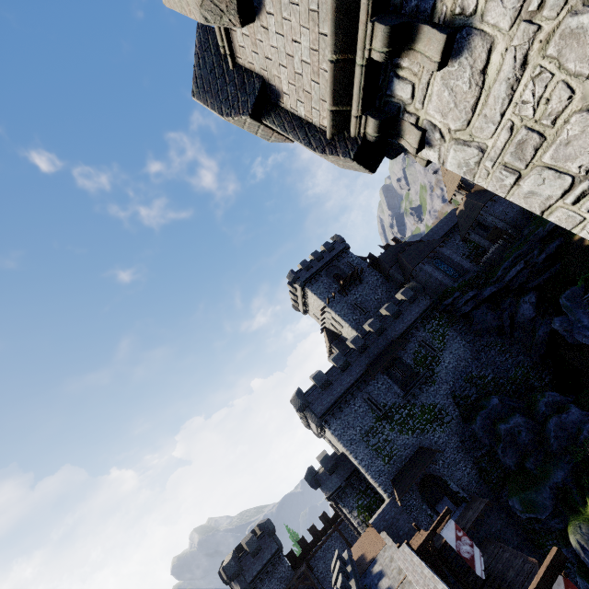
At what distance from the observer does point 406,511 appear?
26.6 meters

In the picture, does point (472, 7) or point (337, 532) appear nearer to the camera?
point (472, 7)

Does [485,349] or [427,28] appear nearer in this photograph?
[427,28]

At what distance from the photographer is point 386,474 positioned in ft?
91.9

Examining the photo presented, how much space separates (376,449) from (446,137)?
31.4 meters

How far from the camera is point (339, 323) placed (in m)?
43.8

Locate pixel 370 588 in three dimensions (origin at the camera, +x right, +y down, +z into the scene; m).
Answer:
(5.05, 19.55, 19.58)

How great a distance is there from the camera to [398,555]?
17109 mm

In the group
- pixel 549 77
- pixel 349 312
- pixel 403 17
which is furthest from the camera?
pixel 349 312

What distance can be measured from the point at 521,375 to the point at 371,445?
56.6 ft

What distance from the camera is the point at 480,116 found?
3.17 m

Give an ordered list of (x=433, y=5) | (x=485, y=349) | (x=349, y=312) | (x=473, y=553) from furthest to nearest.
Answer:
(x=349, y=312)
(x=485, y=349)
(x=473, y=553)
(x=433, y=5)

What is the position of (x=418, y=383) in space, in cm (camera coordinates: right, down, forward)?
(1317, 945, 3134)

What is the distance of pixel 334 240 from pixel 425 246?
1417cm

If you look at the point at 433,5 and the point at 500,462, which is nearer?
the point at 433,5

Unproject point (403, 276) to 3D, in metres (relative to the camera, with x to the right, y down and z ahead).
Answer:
(15.40, -2.53, 41.59)

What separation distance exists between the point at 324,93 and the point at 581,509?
31009 millimetres

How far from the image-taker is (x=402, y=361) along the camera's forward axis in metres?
33.4

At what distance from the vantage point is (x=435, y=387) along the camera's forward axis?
3141 cm

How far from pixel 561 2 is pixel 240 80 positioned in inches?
173

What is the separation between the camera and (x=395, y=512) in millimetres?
26484

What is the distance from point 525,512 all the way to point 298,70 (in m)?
32.5

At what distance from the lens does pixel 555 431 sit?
24.1 meters
